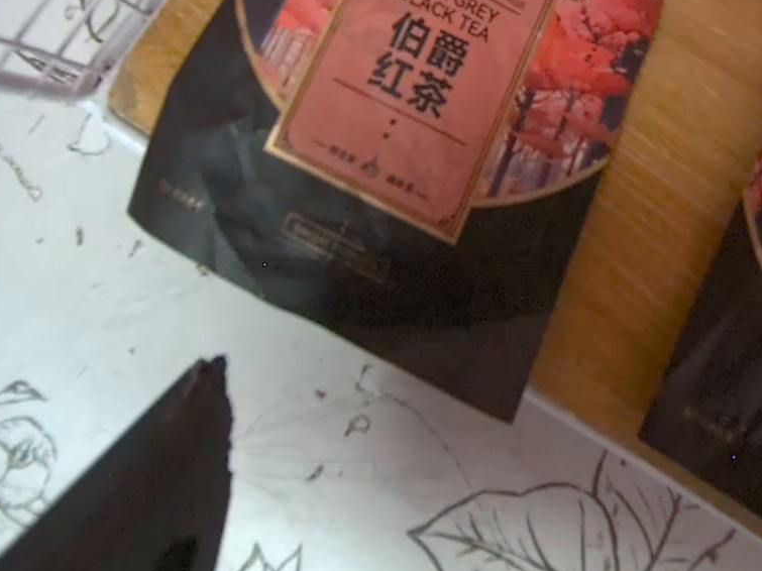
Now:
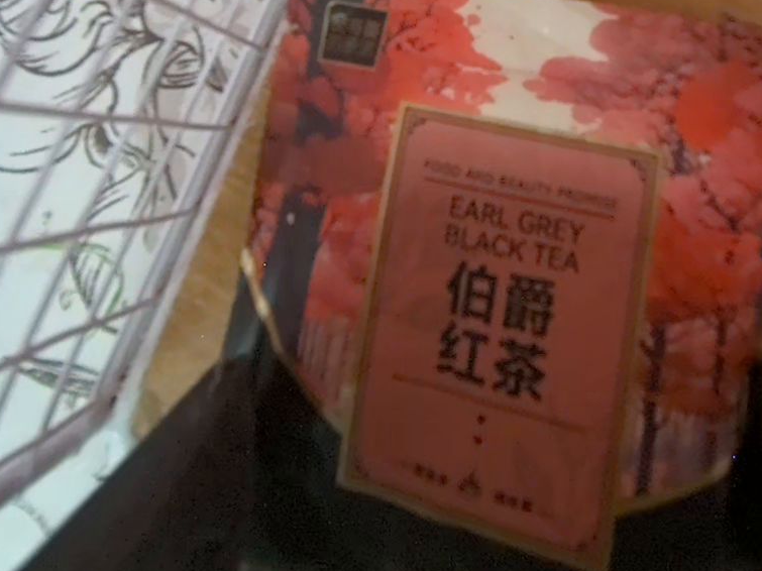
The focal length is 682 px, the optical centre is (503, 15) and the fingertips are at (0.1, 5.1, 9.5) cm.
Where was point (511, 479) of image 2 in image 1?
[403, 167]
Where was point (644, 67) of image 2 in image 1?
out of view
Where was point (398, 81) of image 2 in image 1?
out of view
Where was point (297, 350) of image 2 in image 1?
[261, 45]
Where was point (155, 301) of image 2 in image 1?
[147, 11]
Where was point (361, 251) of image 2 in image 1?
out of view
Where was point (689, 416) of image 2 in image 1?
[536, 151]
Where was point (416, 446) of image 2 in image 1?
[336, 132]
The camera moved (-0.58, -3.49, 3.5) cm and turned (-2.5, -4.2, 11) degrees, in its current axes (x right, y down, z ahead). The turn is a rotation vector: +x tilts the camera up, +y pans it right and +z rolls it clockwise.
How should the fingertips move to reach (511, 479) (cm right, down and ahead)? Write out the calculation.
In image 1: (403, 167)
Lens distortion: small
Without the rotation = (403, 167) rotated by (2.5, 4.2, -11) degrees = (481, 147)
Shift in y = 147 − 479 = -332 px
Pixels from centre = 147 − 15 = 132 px
Depth = (focal length × move down − pixels from centre × move ahead) / shift = (682 × (-3.49) − 132 × 3.5) / (-332) = (-2380.18 − 462) / (-332) = -2842.18 / (-332) = 8.6 cm
Right of the camera ≈ 0.1 cm
Down from the camera ≈ 5.4 cm
Offset = (right, down, depth) − fingertips = (0.1, 5.4, 8.6) − (0.1, 5.1, 9.5) = (0.0, 0.3, -0.9) cm
Between the fingers? yes
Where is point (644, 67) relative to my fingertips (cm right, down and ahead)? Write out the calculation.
In image 1: out of view, so can't triangulate
Estimated depth ≈ 10.2 cm
Right of the camera = (x − centre x) × depth / focal length = (644 − 503) × 10.2 / 682 = 2.1 cm
Down from the camera = (y − centre y) × depth / focal length = (67 − 15) × 10.2 / 682 = 0.8 cm
Offset = (right, down, depth) − fingertips = (2.1, 0.8, 10.2) − (0.1, 5.1, 9.5) = (2.0, -4.3, 0.7) cm
Between the fingers? no
